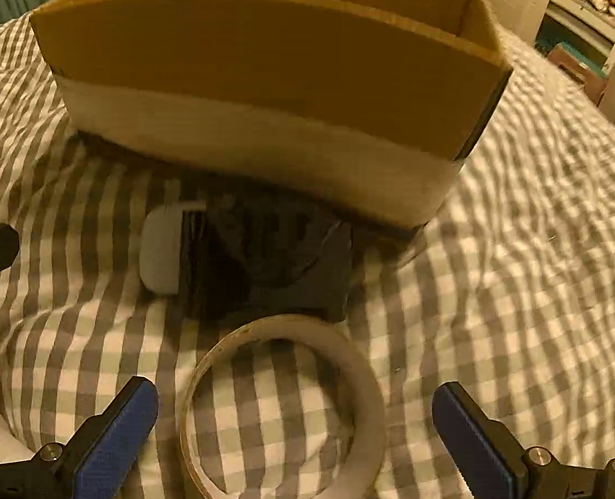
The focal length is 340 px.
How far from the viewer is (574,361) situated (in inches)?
5.47

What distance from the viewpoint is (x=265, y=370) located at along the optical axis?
141 mm

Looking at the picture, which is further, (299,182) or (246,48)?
(299,182)

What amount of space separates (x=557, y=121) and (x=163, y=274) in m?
0.36

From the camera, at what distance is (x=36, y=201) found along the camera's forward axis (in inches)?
6.50

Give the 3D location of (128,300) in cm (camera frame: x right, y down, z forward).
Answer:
(-8.9, 2.4, 15.2)

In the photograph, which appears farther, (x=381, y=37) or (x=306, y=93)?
(x=306, y=93)

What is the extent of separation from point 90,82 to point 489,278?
23.1 cm

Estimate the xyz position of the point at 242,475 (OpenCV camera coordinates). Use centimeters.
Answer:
(-2.7, 9.4, 11.9)

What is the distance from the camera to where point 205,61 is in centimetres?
10.9

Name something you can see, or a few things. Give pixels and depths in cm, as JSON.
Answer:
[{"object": "small white case", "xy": [161, 256], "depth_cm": 15.6}, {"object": "open cardboard box", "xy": [275, 67], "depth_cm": 10.6}, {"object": "tape roll", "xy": [282, 430], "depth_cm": 13.0}, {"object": "bedspread", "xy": [546, 256], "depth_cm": 18.9}]

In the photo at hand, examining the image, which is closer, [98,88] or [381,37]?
[381,37]

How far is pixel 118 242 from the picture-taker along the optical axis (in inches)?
6.45

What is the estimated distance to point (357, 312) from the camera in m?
0.16

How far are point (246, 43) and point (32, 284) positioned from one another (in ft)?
0.54

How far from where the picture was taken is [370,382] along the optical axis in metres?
0.13

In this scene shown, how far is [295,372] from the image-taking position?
0.14m

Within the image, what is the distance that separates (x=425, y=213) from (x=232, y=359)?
107 mm
